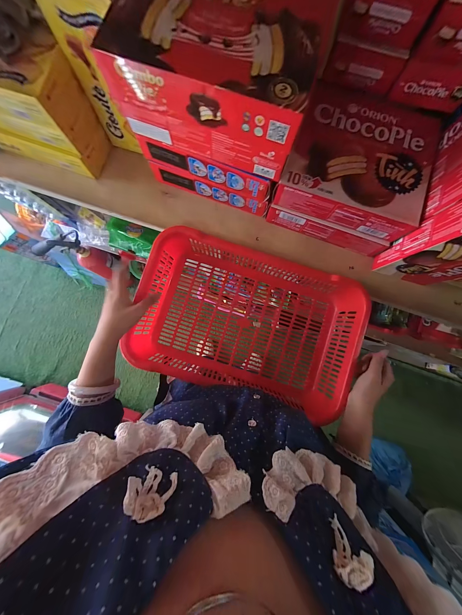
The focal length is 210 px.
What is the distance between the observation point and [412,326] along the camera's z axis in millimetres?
777

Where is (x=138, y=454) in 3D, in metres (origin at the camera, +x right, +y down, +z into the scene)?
(-0.082, 0.131, 0.187)

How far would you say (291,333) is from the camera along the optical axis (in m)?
0.52

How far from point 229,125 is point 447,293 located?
544mm

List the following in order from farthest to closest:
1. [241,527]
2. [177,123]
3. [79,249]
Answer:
[79,249]
[177,123]
[241,527]

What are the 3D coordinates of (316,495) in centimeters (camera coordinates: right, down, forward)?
(8.4, 18.4, 20.7)

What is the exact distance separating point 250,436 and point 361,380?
0.27m

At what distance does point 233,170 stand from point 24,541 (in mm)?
457

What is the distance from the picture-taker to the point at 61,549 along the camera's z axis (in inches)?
4.92

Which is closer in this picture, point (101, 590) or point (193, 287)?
point (101, 590)

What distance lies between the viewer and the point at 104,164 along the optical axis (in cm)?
47.1

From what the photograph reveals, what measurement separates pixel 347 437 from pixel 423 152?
20.55 inches

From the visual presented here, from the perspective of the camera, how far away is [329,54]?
1.151 ft

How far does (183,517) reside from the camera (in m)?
0.15

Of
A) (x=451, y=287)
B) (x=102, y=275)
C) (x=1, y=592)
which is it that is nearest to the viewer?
(x=1, y=592)

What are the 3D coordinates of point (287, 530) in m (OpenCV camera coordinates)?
(0.044, 0.177, 0.167)

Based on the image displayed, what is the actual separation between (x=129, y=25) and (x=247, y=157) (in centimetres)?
19.2

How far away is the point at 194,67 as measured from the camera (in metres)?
0.24

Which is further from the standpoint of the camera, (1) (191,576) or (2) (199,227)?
(2) (199,227)

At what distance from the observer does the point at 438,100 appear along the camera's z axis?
35.3 cm

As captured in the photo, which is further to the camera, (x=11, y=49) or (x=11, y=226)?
(x=11, y=226)

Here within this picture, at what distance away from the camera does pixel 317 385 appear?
499 mm

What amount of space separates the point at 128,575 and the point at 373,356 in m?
0.45
